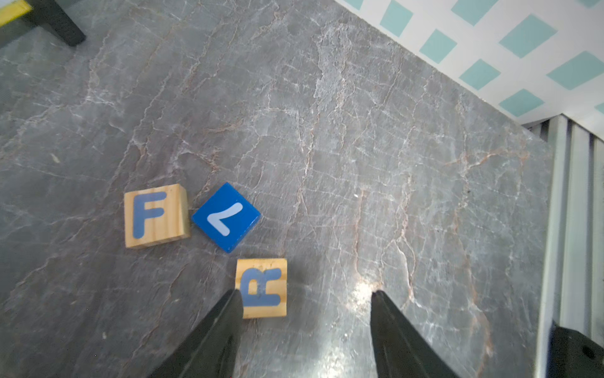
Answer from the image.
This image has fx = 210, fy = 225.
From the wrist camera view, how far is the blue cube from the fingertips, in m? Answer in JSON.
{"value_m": 0.066}
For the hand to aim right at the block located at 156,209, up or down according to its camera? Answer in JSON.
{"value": "up"}
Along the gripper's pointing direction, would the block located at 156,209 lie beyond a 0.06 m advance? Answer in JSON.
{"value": false}
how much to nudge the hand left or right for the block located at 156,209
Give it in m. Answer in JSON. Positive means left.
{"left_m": 0.087}
